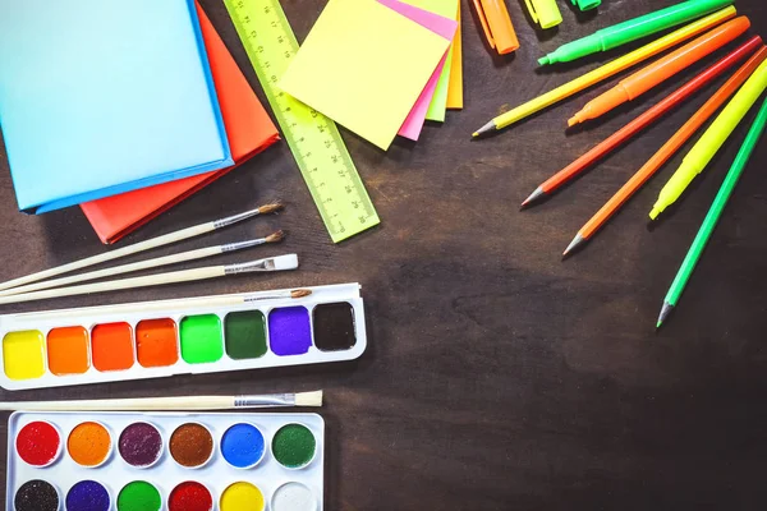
depth at the red colored pencil at [644, 120]: 0.64 metres
the colored pencil at [605, 70] camera range: 0.64 metres
estimated depth of the paintbrush at [179, 302]: 0.64 metres
lens-to-purple paint pan at [289, 331] distance: 0.65 metres
